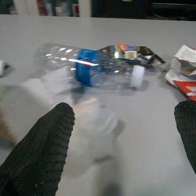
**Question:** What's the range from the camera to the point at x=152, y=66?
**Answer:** about 26.6 centimeters

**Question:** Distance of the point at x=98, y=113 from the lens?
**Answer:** about 15.8 centimeters

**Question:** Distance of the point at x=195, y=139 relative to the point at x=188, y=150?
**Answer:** about 0.9 centimeters

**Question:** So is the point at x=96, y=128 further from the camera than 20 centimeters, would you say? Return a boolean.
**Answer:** false

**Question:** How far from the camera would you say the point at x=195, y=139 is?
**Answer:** about 7.5 centimeters

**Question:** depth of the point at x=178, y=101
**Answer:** about 21.2 centimeters

